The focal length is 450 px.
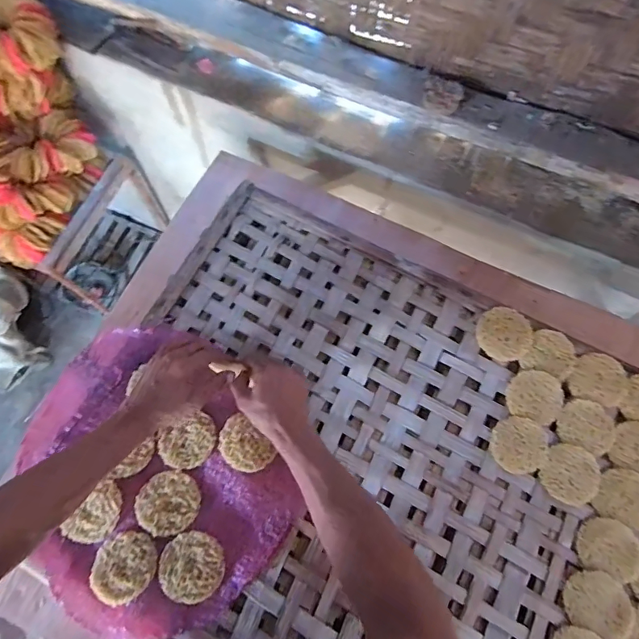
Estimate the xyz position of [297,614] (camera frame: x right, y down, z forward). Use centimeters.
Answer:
(-2.7, 36.4, 55.5)

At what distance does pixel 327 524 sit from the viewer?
18.04 inches

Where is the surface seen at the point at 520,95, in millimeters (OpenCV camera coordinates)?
(306, -341, 684)

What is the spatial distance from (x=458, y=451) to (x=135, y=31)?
92.4cm

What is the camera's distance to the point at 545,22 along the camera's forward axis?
23.26 inches

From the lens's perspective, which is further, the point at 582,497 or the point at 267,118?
the point at 267,118

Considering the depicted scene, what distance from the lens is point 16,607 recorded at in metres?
0.581

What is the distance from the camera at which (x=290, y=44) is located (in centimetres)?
73.1

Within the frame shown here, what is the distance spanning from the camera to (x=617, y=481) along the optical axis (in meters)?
0.606

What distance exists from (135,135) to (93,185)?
155 millimetres

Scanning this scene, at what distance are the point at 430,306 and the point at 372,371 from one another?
137 mm

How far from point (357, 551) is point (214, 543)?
0.726 feet

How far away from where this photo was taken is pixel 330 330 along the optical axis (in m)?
0.688

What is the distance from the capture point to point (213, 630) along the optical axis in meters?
0.537

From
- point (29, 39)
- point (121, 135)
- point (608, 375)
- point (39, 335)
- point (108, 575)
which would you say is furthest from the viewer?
point (39, 335)

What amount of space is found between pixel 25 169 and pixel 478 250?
3.026ft

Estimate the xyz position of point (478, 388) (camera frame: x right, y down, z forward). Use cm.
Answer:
(23.3, 10.1, 66.0)

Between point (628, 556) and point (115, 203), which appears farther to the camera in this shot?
point (115, 203)

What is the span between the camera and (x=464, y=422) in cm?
64.4

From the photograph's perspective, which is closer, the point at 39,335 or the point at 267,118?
the point at 267,118

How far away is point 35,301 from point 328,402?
1.180 metres

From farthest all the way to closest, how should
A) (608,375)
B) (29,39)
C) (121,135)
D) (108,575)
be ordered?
(121,135)
(29,39)
(608,375)
(108,575)

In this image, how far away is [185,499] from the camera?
0.583 meters
